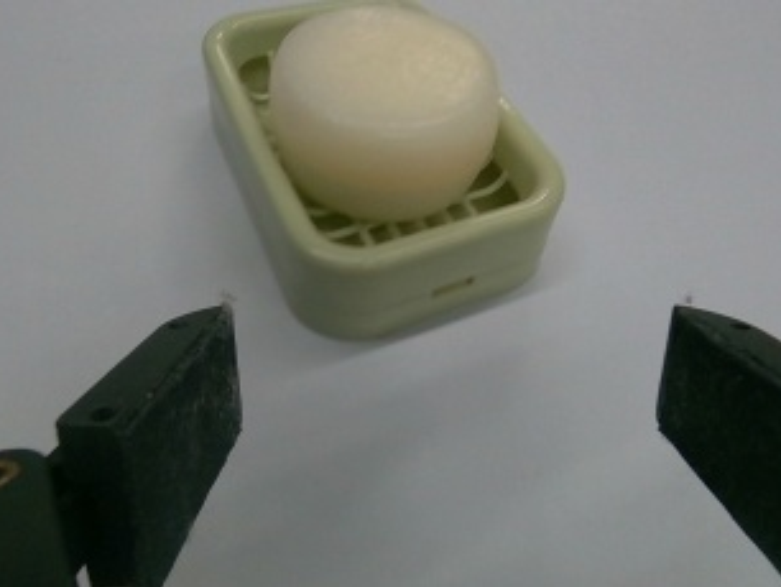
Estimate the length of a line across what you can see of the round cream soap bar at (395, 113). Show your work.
True size ≈ 6.8 cm
Opposite edges: (264, 113), (501, 113)
Apparent size = 501 − 264 = 237 px
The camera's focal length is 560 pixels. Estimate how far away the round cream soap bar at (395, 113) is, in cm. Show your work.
Distance from the camera = focal length × true size / apparent size = 560 × 6.8 / 237 = 16.1 cm
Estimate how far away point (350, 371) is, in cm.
15.7
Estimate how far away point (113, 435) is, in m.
0.064
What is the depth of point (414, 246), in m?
0.144
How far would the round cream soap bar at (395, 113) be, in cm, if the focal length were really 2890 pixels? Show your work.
Distance from the camera = focal length × true size / apparent size = 2890 × 6.8 / 237 = 82.9 cm
